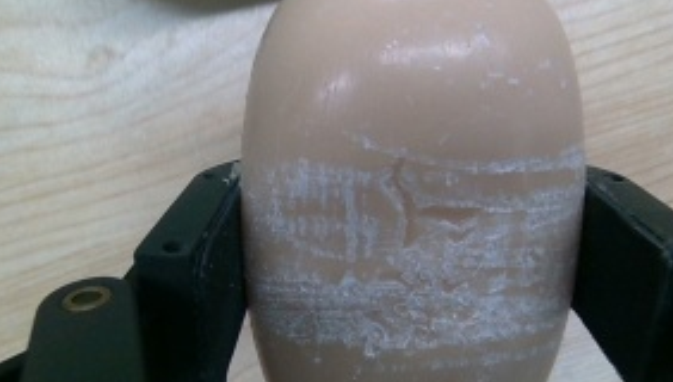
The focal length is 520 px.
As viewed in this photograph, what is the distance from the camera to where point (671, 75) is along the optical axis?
152mm

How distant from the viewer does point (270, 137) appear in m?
0.07

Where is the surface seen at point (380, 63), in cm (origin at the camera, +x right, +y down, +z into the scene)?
(0.6, -1.7, 6.9)

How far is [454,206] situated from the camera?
0.07 m

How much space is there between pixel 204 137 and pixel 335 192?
0.09m

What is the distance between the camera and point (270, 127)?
73 millimetres

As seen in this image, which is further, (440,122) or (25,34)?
(25,34)

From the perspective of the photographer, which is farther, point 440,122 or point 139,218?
point 139,218

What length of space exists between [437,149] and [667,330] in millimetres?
39

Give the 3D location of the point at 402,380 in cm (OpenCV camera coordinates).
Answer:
(0.9, 2.7, 7.4)

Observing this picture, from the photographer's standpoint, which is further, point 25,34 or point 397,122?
point 25,34

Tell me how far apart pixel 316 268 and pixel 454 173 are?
2.3 cm

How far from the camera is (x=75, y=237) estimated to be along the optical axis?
0.16m

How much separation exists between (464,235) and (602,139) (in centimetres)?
10.8

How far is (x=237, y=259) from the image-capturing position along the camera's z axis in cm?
8.2

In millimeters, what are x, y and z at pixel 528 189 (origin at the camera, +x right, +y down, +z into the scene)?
(26, 0, 71)

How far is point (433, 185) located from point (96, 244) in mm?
126

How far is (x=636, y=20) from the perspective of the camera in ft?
0.49

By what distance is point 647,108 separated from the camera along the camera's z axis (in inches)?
6.03

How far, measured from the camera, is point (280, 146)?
72 millimetres

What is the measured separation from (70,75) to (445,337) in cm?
13.4
